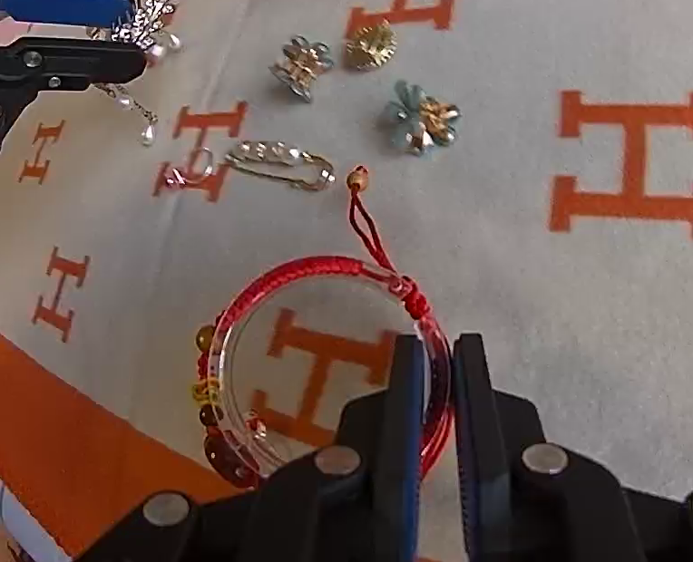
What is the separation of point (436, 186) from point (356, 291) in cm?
4.0

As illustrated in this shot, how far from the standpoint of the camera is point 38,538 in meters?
0.236

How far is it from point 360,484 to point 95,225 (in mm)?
227

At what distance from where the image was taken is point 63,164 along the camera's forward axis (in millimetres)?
299

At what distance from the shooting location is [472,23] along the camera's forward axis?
17.2 centimetres

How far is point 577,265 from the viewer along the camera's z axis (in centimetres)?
13.7

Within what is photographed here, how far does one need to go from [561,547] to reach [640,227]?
9.5 cm

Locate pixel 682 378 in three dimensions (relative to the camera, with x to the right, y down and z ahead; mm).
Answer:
(80, 26, 116)

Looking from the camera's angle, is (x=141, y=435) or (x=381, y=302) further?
(x=141, y=435)

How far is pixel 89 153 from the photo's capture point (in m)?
0.283

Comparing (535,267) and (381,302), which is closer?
(535,267)

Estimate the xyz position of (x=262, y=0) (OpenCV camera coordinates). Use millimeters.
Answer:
(-44, -130, 237)

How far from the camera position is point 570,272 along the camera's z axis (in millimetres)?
137

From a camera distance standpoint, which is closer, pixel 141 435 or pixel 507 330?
pixel 507 330

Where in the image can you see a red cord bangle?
[252,307]

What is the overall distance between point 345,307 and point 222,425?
0.056m

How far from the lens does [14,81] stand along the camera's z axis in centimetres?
15.3

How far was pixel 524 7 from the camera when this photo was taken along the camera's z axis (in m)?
0.163
